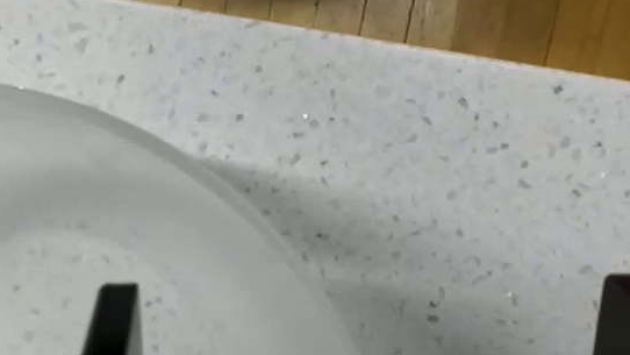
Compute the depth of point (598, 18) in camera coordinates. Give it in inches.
Looks like 44.7 in.

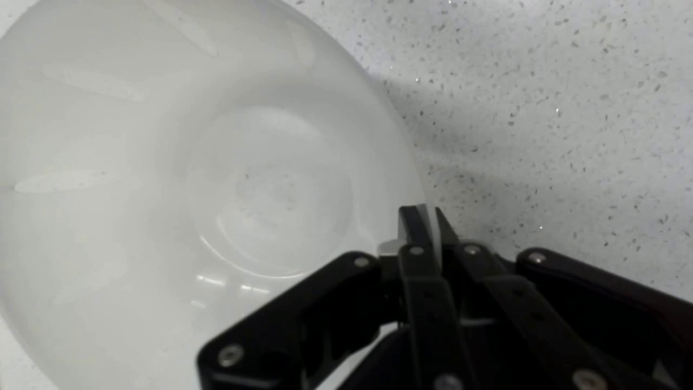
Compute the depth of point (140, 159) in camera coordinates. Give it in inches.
Looks like 8.3 in.

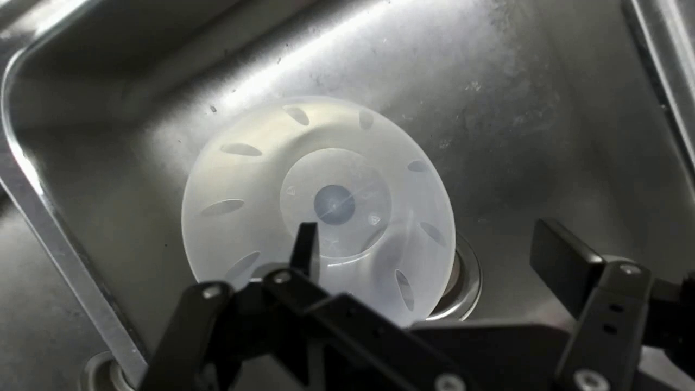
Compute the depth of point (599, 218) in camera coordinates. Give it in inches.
Looks like 12.6 in.

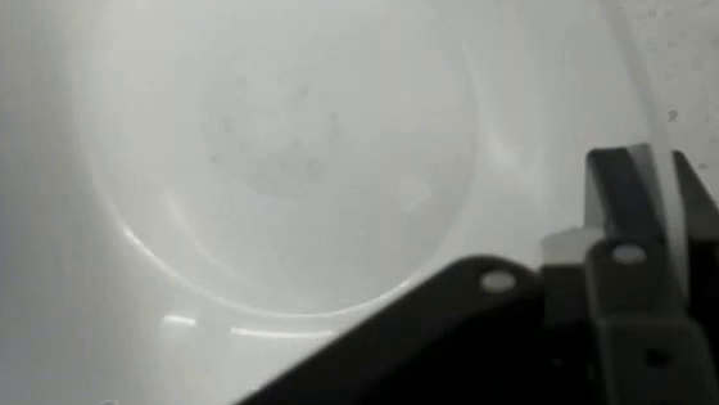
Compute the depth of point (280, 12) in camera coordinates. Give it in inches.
Looks like 8.4 in.

